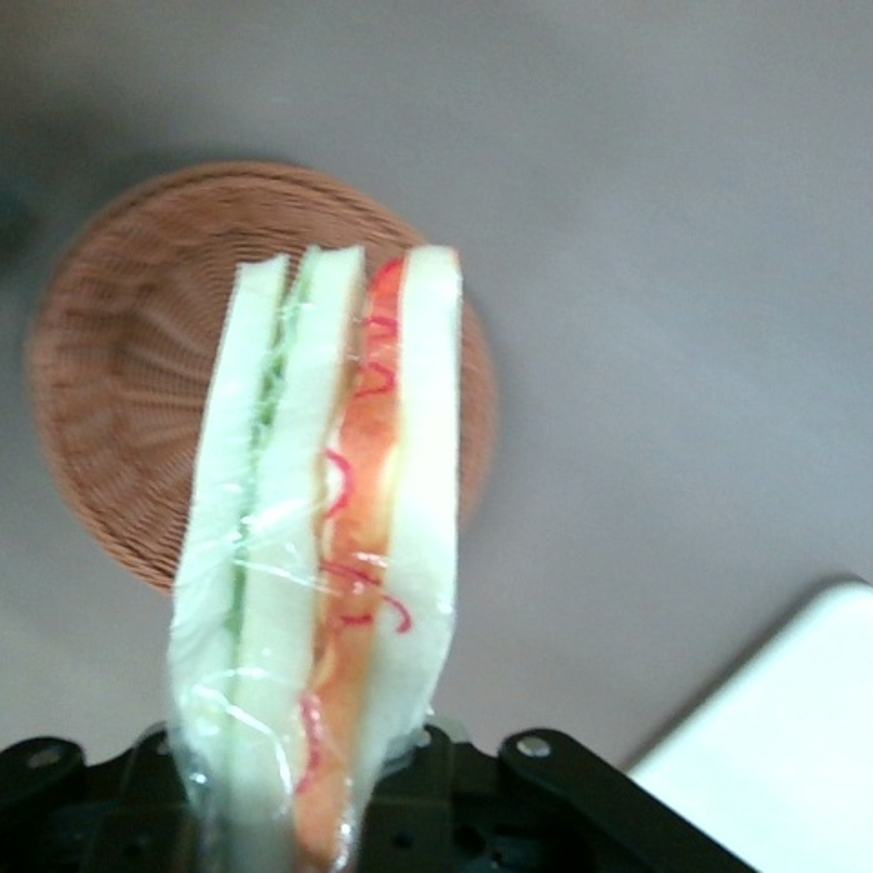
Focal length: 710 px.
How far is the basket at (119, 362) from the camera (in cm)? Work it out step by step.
Real span: about 26.0 cm
Opposite edges: (63, 496), (300, 169)
Span in pixels = sqrt((300 - 63)^2 + (496 - 169)^2) = 404 px
Depth = focal length * real span / span in pixels = 710 * 26.0 / 404 = 45.7 cm
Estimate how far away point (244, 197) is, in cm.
41.9
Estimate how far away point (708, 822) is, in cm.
56.4
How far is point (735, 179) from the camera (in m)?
0.43
